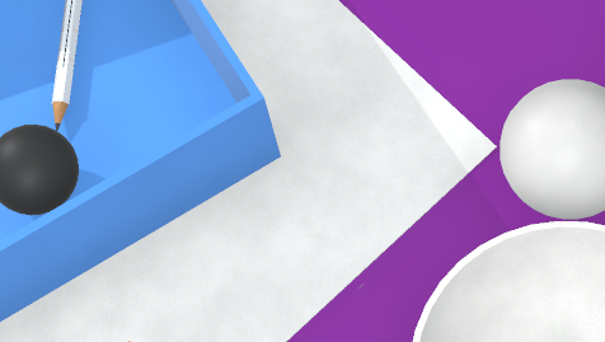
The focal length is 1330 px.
| distance from the ball near x=32, y=169 to the pencil near x=69, y=31 | 10 centimetres |
| d(the surface at x=577, y=239, the surface at x=411, y=305) | 9 centimetres |
| the pencil near x=69, y=31 depth from viewpoint | 70 centimetres |
| the ball near x=32, y=169 depth value | 64 centimetres |
| spatial distance the surface at x=604, y=265 to the surface at x=216, y=33 | 21 centimetres |
| Distance (the surface at x=163, y=179, the surface at x=126, y=240) | 5 centimetres |
| depth to the surface at x=604, y=265 | 62 centimetres |
| measured depth of the surface at x=126, y=240 | 66 centimetres |
